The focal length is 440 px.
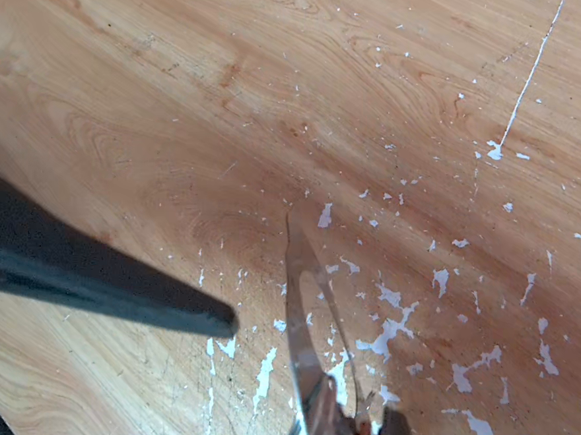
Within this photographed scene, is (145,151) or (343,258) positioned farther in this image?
(145,151)

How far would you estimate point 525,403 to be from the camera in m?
0.256

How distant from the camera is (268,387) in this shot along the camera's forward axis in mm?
304

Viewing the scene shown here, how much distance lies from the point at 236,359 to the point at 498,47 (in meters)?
0.319

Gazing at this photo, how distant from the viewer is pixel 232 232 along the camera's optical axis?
1.168ft

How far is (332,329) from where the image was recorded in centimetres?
30.7

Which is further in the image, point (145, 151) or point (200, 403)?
point (145, 151)

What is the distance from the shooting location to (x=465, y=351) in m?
0.277

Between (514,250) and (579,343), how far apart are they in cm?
6.8

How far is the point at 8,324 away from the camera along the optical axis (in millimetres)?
374

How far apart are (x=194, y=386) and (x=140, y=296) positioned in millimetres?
244

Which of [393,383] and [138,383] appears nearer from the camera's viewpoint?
[393,383]

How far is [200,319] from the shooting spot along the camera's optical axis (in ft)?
0.332

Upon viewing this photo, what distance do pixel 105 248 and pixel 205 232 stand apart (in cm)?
27.2

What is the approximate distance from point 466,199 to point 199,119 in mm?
239

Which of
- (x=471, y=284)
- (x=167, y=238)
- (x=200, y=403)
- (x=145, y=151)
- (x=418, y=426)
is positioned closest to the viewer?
(x=418, y=426)

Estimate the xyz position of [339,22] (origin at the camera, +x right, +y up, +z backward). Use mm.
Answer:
(49, 176, -415)

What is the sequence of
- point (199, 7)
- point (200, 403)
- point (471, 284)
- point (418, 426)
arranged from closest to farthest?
point (418, 426) → point (471, 284) → point (200, 403) → point (199, 7)

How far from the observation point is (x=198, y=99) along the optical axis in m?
0.419

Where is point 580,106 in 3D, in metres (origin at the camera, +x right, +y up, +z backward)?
(0.235, 0.084, -0.319)

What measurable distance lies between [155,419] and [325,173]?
19.5cm

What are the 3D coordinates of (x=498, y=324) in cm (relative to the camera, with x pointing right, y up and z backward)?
(13.8, -6.6, -27.7)

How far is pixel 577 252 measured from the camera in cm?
27.9
